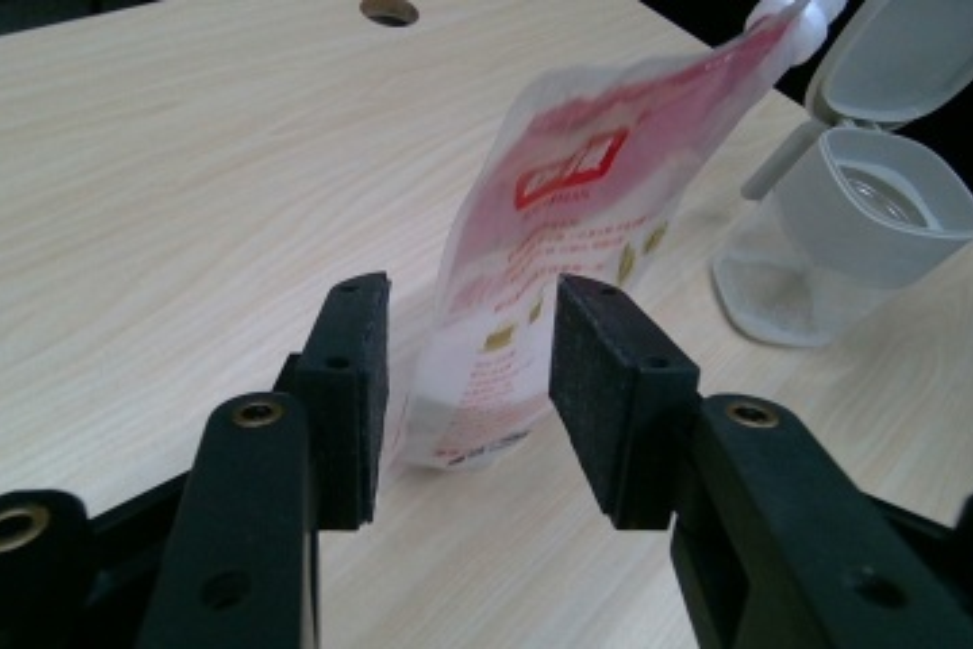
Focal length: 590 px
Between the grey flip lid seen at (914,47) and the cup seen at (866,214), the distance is 90 millimetres.
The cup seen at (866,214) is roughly 87 millimetres across.
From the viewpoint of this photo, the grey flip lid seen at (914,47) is 285 millimetres away.
